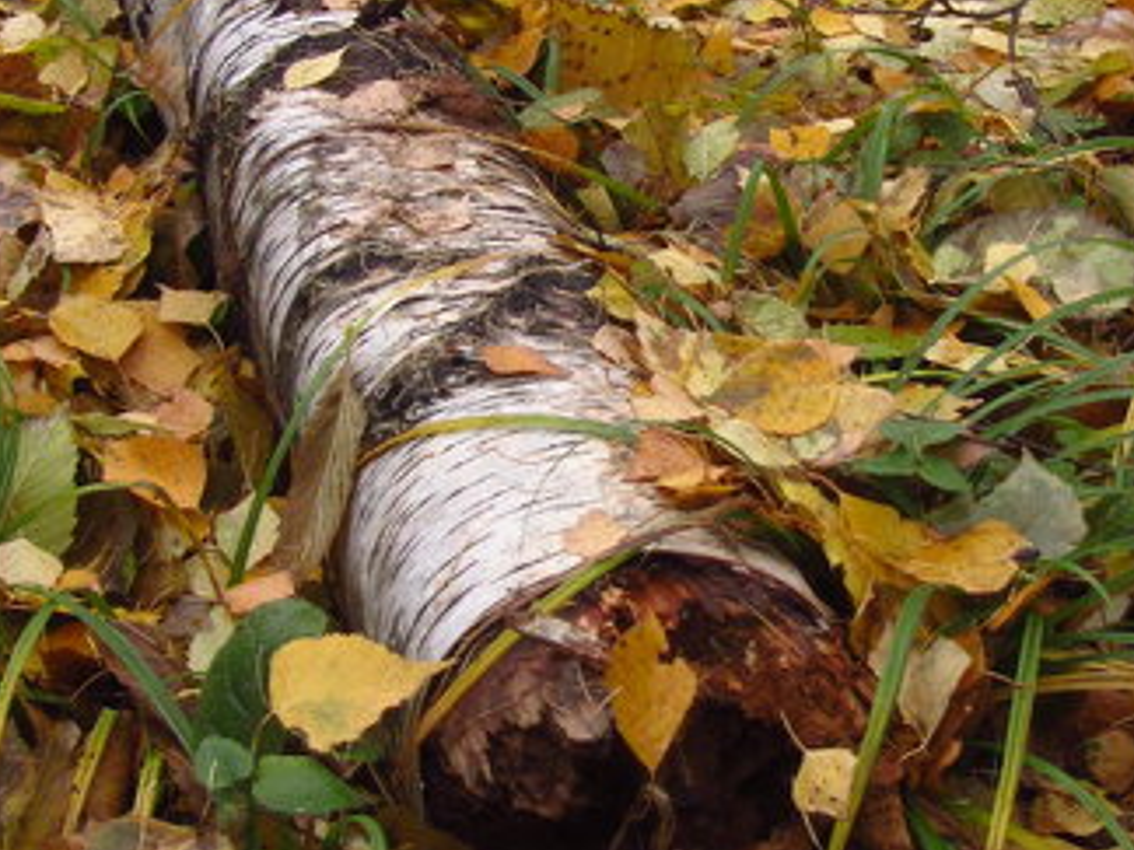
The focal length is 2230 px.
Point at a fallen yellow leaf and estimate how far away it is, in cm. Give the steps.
Pixel: (341, 687)
Opposite edges: (271, 694), (435, 673)
Span in pixels = sqrt((435 - 271)^2 + (694 - 673)^2) = 165 px
Actual span: about 5.6 cm
Depth = focal length * actual span / span in pixels = 2230 * 5.6 / 165 = 75.7 cm
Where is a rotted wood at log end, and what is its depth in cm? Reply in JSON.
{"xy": [694, 799], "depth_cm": 73.8}
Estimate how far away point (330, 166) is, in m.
1.044
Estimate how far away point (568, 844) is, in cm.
74.3
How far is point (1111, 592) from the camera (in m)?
0.857
